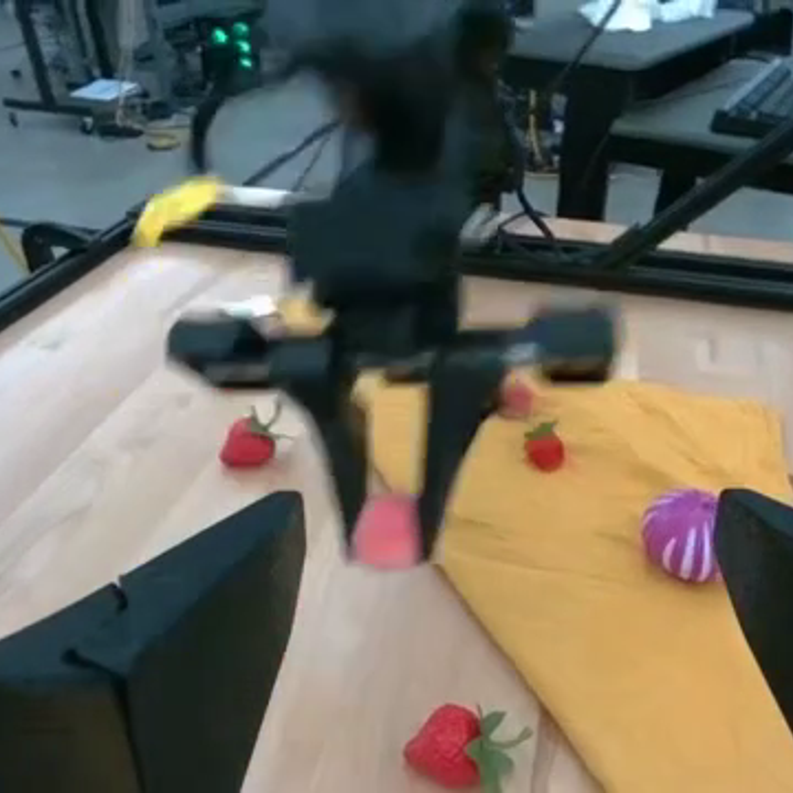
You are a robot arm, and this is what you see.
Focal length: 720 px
Question: right shift needed to reach the pink ball?
Answer: Yes.

Question: How far must the arm move sideways so the gripper is aligned with the strawberry seen at (457, 756) in mm?
Answer: 8 left

Question: by how far is the strawberry seen at (457, 756) above or below the gripper axis in the wrist cam image
I need it in mm.
Answer: 181 down

Question: Is the gripper going to be short of the strawberry seen at (457, 756) even after moving 200 millimeters in the direction it points?
Answer: No.

Question: What's the depth of the pink ball in this frame in mm?
Answer: 384

